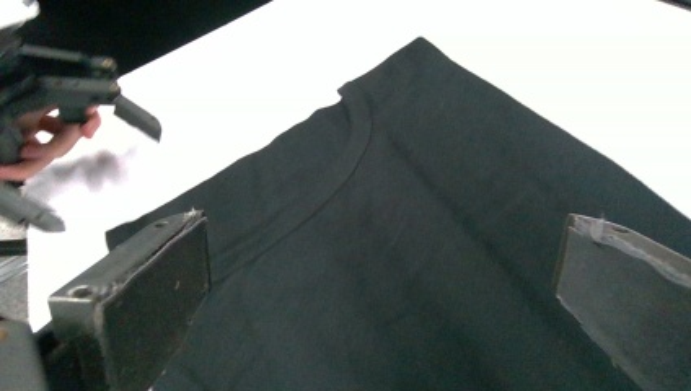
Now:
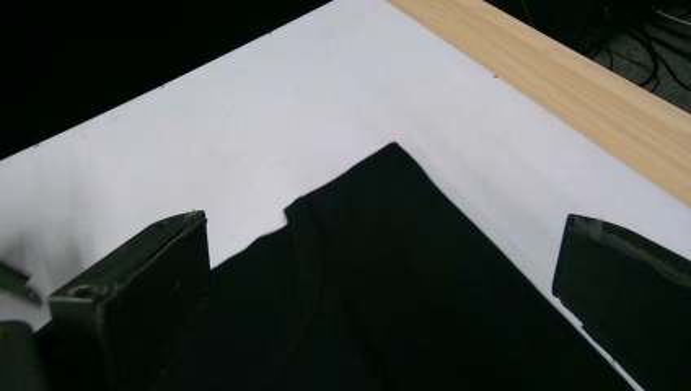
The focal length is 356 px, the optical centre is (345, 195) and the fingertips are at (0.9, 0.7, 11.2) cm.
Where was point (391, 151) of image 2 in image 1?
[419, 45]
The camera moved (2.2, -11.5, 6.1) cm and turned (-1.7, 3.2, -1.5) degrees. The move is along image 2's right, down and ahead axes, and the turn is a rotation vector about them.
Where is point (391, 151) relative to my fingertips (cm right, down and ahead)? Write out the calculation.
In image 1: (419, 45)
Lens distortion: small
Without the rotation = (419, 45) rotated by (1.7, -3.2, 1.5) degrees = (403, 36)
Disparity in y = 36 - 151 = -115 px
Pixels from centre = 36 - 195 = -159 px
Depth = (focal length · move down - pixels from centre · move ahead) / disparity = (356 · (-11.5) - (-159) · 6.1) / (-115) = (-4094 - (-969.9)) / (-115) = -3124.1 / (-115) = 27.2 cm
Right of the camera = (x - centre x) · depth / focal length = (391 - 345) · 27.2 / 356 = 3.5 cm
Down from the camera = (y - centre y) · depth / focal length = (151 - 195) · 27.2 / 356 = -3.4 cm
From the fingertips = (right, down, depth) - fingertips = (3.5, -3.4, 27.2) - (0.9, 0.7, 11.2) = (2.6, -4.1, 16.0) cm
If I closed now, would that point be between the fingertips? no
